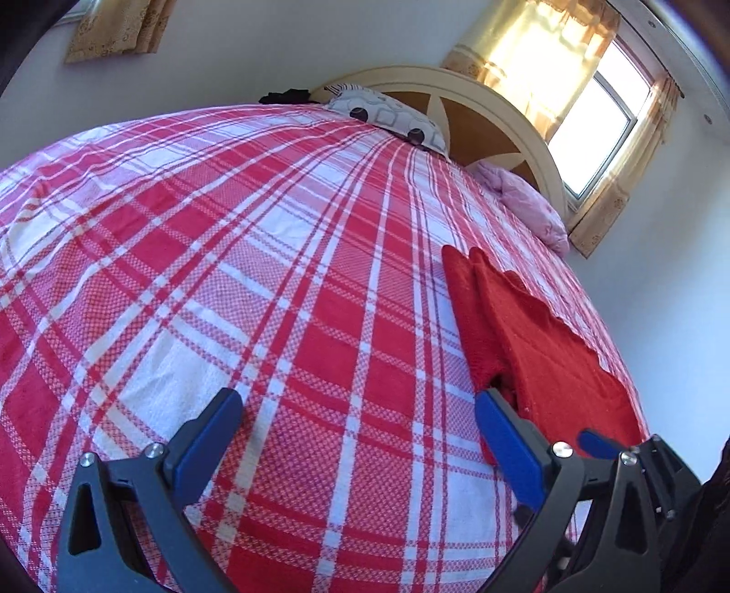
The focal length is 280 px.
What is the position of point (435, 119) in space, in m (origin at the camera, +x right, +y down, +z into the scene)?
(0.455, -1.115, 1.306)

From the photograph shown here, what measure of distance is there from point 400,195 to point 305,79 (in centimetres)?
157.0

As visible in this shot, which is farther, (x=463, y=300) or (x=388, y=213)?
(x=388, y=213)

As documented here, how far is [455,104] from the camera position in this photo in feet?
3.97

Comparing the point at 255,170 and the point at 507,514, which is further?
the point at 255,170

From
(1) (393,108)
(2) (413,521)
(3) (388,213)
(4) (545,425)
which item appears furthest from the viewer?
(1) (393,108)

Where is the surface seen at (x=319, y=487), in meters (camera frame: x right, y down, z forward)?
(-0.016, 0.074, 0.101)

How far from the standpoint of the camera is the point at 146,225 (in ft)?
0.47

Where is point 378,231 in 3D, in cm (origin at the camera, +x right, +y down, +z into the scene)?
(2.3, -8.2, 28.2)

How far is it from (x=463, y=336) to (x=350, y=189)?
0.23 metres

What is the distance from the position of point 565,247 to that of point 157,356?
1654 millimetres

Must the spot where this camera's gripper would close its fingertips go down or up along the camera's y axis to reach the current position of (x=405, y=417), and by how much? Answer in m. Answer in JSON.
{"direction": "down", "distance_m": 0.024}

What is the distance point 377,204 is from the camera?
33.3 cm

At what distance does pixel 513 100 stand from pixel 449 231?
1.57 meters

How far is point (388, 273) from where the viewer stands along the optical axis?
0.24 meters

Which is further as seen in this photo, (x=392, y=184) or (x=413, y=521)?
(x=392, y=184)

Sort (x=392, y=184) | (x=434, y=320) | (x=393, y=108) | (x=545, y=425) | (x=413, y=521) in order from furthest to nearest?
(x=393, y=108)
(x=392, y=184)
(x=434, y=320)
(x=545, y=425)
(x=413, y=521)

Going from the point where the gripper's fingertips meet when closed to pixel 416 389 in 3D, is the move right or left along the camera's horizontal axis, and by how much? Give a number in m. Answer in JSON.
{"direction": "right", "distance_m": 0.036}

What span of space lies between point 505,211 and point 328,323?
1.11 metres

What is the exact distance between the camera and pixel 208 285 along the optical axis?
14.1cm

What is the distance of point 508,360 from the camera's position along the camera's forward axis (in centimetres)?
16.8

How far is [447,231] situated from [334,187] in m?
0.17

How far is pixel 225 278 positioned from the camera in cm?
15.1

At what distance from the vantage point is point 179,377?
0.10 metres

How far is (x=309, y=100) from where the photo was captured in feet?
4.18

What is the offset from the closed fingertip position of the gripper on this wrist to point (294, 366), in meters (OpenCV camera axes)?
(-0.031, -0.007, 0.006)

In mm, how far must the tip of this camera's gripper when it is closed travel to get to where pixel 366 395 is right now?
17
